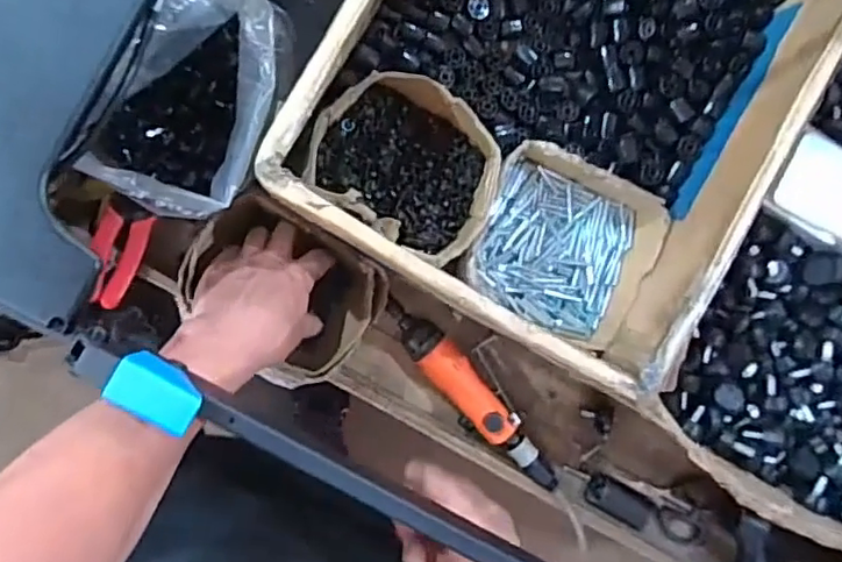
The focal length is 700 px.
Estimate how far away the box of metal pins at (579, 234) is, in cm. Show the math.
Edges: (497, 185), (654, 266)
True span ≈ 16.0 cm
Span in pixels = sqrt((654 - 497)^2 + (266 - 185)^2) = 177 px
Depth = focal length * true span / span in pixels = 700 * 16.0 / 177 = 63.3 cm
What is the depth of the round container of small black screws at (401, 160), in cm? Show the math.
Edges: (323, 109), (488, 212)
True span ≈ 17.4 cm
Span in pixels = sqrt((488 - 323)^2 + (212 - 109)^2) = 195 px
Depth = focal length * true span / span in pixels = 700 * 17.4 / 195 = 62.5 cm
